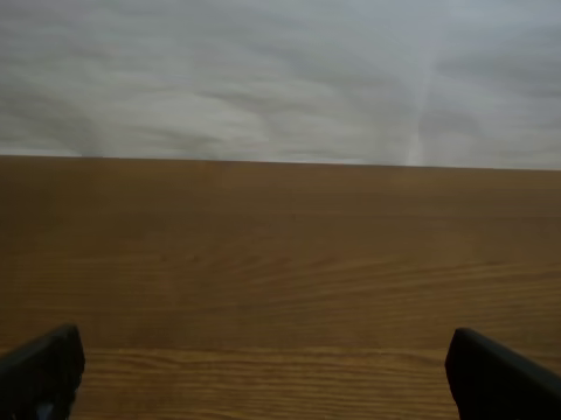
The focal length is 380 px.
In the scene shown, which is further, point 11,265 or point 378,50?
point 378,50

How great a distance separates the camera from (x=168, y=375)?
28.1cm

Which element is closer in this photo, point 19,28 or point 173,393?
point 173,393

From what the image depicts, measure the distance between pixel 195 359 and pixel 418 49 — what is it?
0.526 meters

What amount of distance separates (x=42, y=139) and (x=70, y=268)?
0.328 metres

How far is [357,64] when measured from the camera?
57.6 centimetres

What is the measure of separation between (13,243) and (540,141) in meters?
0.794

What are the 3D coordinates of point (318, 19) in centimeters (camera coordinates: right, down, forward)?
(5.3, -27.2, 54.1)

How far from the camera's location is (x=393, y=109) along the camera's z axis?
2.014 ft

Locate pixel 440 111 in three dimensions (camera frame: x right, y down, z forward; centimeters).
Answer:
(25.5, -15.9, 62.1)

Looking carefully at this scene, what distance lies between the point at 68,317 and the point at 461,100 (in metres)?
0.617

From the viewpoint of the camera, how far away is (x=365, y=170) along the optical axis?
25.16 inches

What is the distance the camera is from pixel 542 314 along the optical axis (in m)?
0.366

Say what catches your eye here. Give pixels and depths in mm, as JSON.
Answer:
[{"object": "pale wall", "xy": [269, 70], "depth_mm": 571}]

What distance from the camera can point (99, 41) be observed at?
0.529 meters

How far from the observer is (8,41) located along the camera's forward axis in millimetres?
518

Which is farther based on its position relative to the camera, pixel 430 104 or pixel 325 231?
pixel 430 104

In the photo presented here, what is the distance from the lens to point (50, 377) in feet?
0.273
